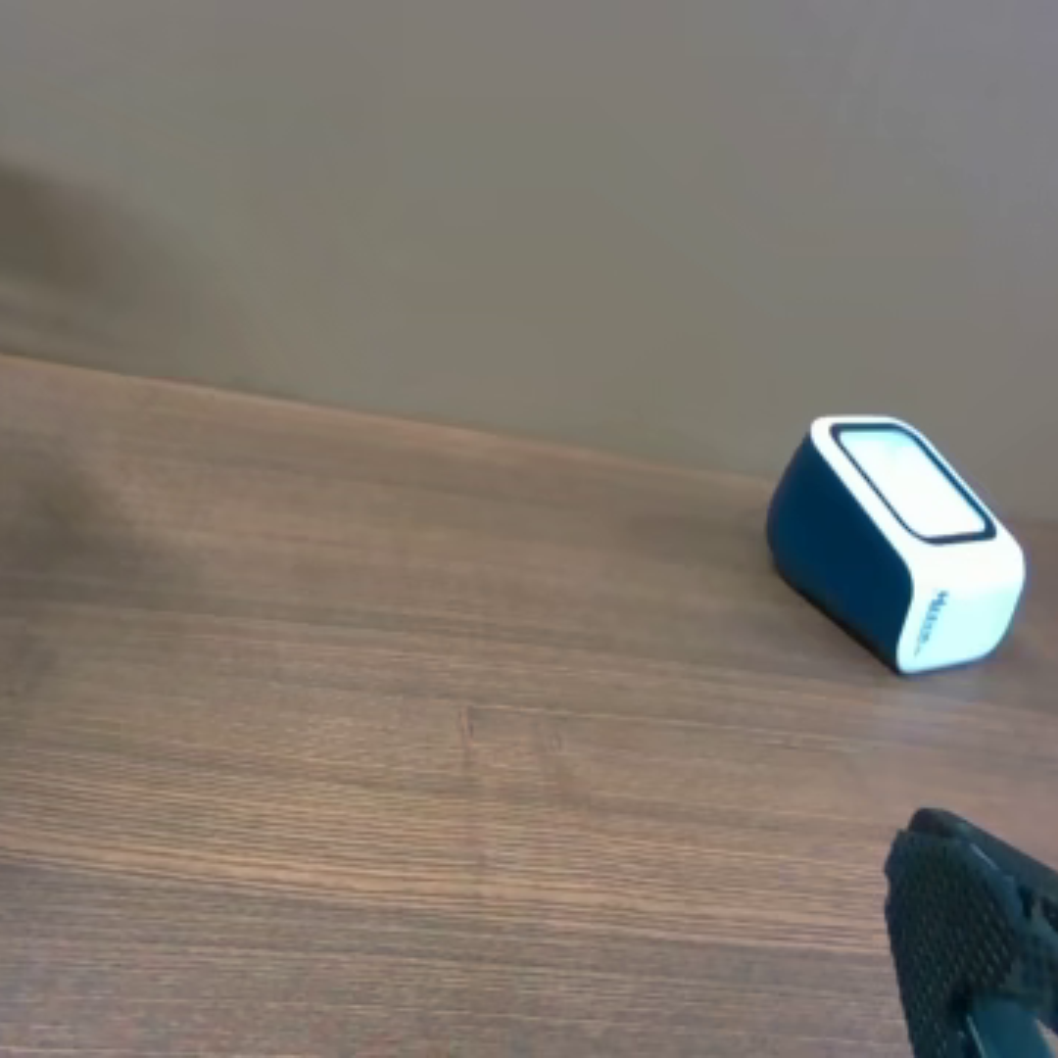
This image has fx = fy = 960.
Question: The white barcode scanner at x=894, y=548: how wide?
Answer: Probably around 0.134 m.

